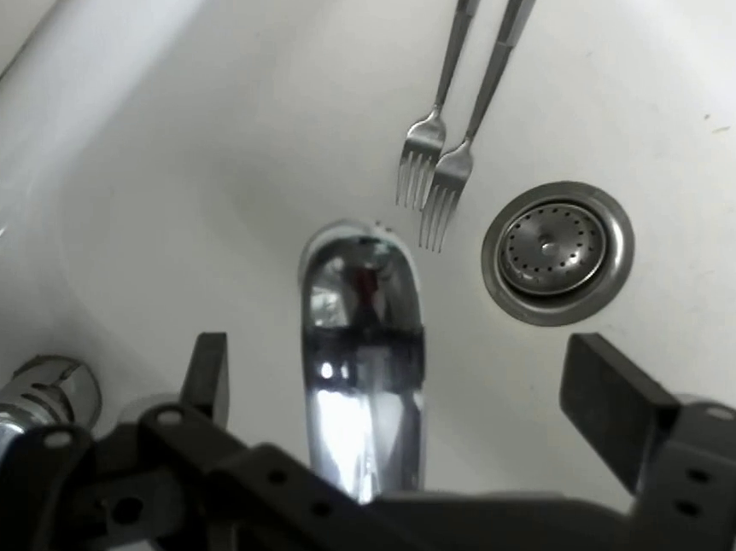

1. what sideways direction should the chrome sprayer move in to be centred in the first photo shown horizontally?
right
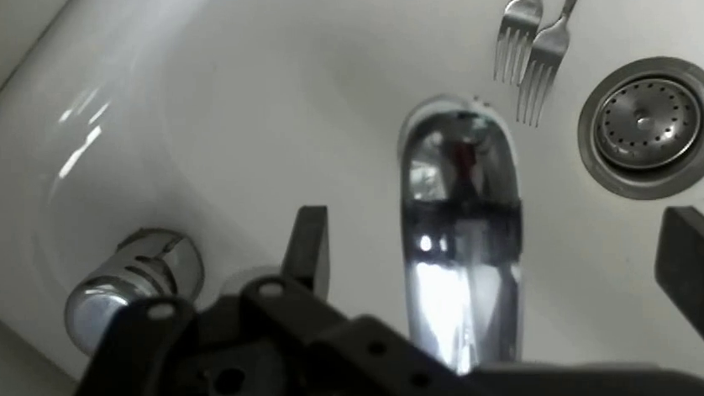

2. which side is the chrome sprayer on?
left
